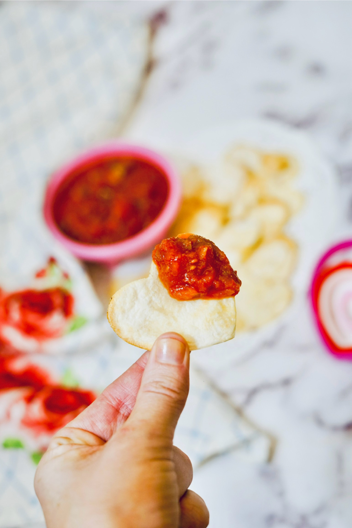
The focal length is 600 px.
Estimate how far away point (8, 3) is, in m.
0.612
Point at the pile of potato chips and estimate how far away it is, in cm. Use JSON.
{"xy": [248, 224], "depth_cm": 44.7}
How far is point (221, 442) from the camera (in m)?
0.388
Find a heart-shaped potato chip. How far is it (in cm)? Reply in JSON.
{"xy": [179, 296], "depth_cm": 32.0}
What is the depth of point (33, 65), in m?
0.602
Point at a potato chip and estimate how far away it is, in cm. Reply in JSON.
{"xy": [169, 315], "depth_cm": 32.3}
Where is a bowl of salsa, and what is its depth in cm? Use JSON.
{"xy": [112, 202], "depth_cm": 45.8}
